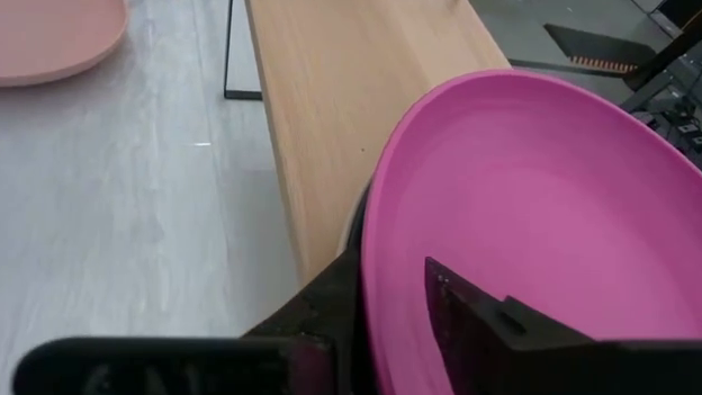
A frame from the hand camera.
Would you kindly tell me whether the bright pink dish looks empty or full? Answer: Empty
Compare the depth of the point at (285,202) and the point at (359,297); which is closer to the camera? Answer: the point at (359,297)
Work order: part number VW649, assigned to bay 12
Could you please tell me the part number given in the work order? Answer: The part number in the work order is VW649.
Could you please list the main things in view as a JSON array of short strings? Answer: ["bright pink dish", "pale pink dish", "wooden board with a black metal support", "black gripper fingers"]
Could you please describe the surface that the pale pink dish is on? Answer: A light grey, wood-grain surface
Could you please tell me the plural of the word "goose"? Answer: Geese
